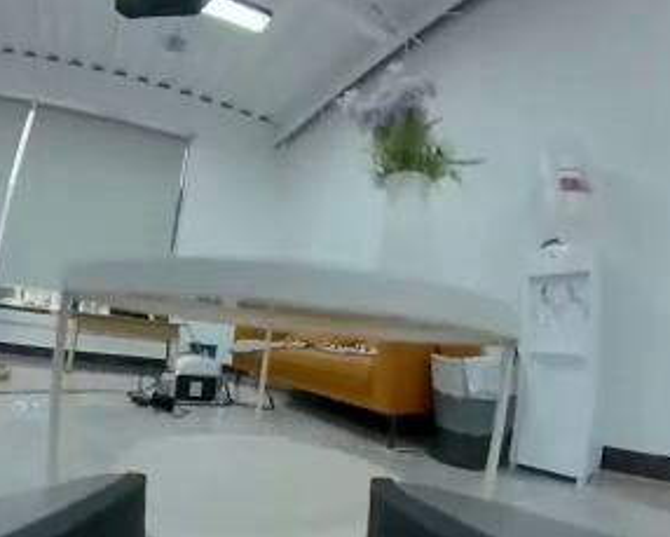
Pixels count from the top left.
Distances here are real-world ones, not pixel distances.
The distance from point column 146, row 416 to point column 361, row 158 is 2.568 metres.
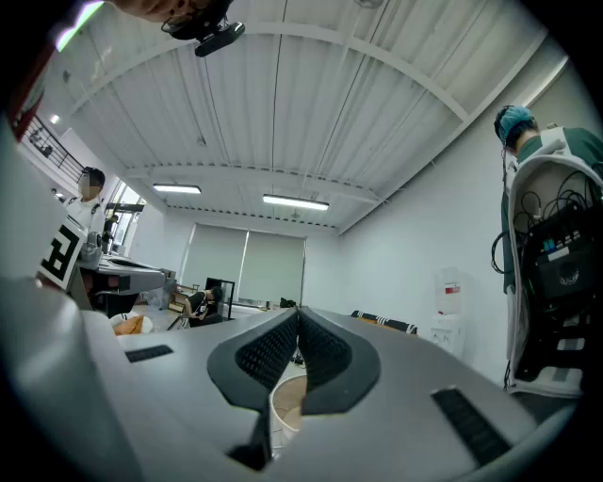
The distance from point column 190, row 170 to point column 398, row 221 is 3.850 metres.
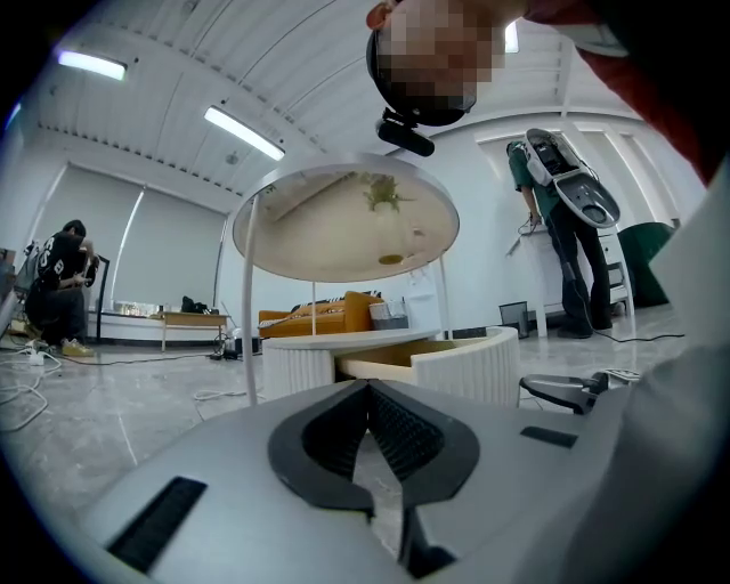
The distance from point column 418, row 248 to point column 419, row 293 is 1.162 metres.
